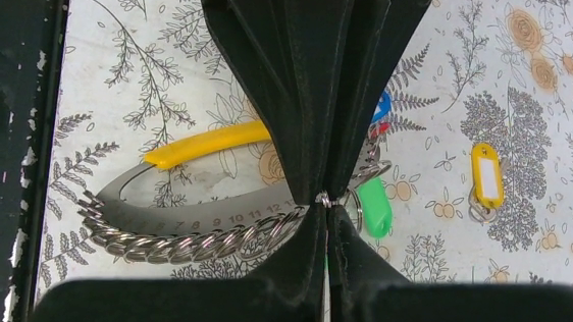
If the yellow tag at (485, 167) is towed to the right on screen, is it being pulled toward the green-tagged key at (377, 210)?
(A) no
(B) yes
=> A
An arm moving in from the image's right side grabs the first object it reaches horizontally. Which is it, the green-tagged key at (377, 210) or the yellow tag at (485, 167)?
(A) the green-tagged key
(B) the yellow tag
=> B
